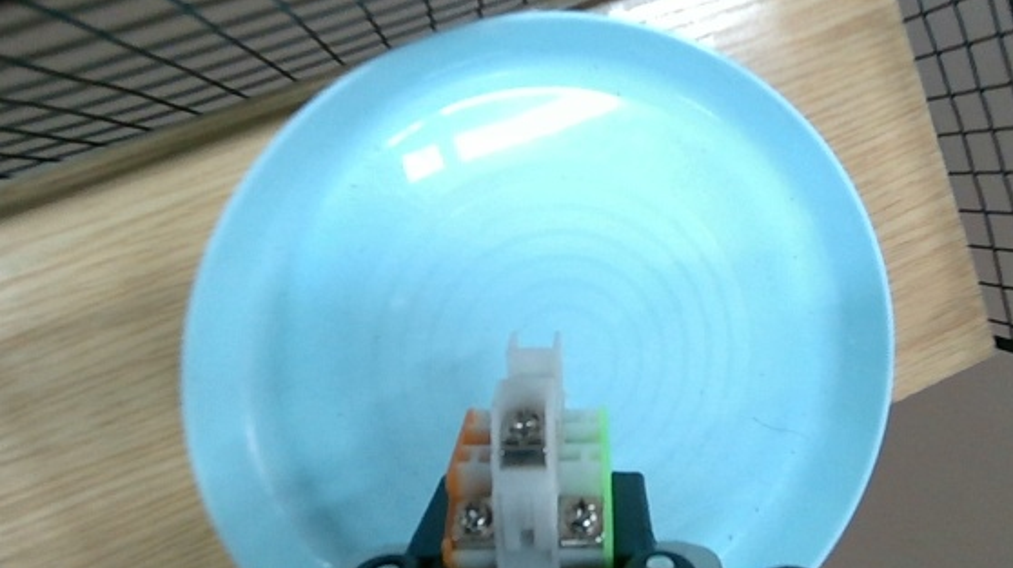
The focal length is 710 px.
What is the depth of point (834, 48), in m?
0.23
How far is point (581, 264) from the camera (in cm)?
19.7
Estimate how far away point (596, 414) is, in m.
0.14
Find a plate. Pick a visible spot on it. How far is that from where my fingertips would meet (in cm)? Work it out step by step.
Where the fingertips would meet: at (542, 515), depth ≈ 16.4 cm
Plate: at (534, 176), depth ≈ 19.3 cm
Forward = object depth − fingertip depth = 19.3 − 16.4 = 2.9 cm
Right of the fingertips ≈ -0.4 cm
Down from the fingertips ≈ -8.2 cm
Distance = √(forward² + right² + down²) = √(2.9² + (-0.4)² + (-8.2)²) = 8.7 cm
